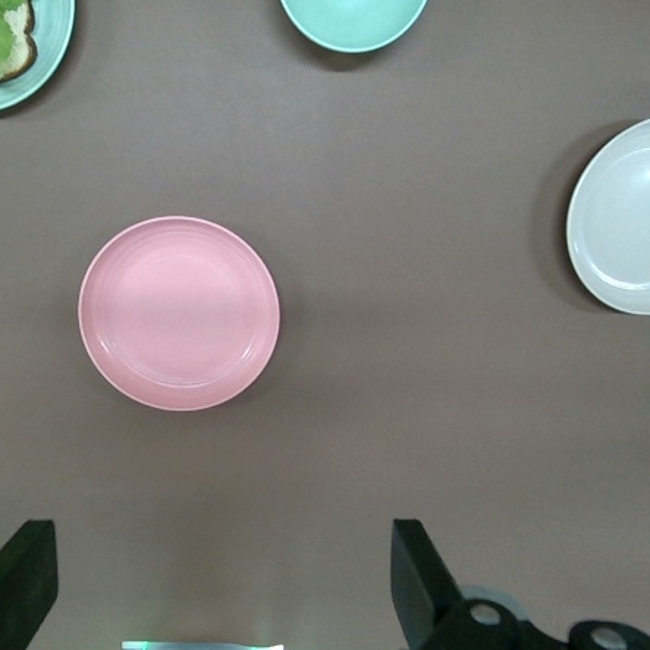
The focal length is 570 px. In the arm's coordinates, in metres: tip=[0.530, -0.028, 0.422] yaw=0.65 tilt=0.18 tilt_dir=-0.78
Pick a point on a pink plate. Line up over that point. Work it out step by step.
Pink plate: pixel (179, 304)
Going straight down, the gripper lands at: (239, 269)
Gap right in the image ≈ -0.062 m
Gap up in the image ≈ -0.035 m
Image right, in the arm's axes = (cos(yaw), sin(yaw)) = (cos(0.65), sin(0.65)) = (0.796, 0.605)
Image up, in the arm's axes = (-sin(yaw), cos(yaw)) = (-0.605, 0.796)
Move = gap right × image right + gap up × image up = -0.062 × (0.796, 0.605) + (-0.035) × (-0.605, 0.796) = (-0.028, -0.065) m
Target = tip + move = (0.530, -0.028) + (-0.028, -0.065) = (0.502, -0.093) m
Length of the move = √((-0.028)² + (-0.065)²) = 0.071 m
Lined up to begin with (within 0.02 m)? 0.071 ≥ 0.02, so no
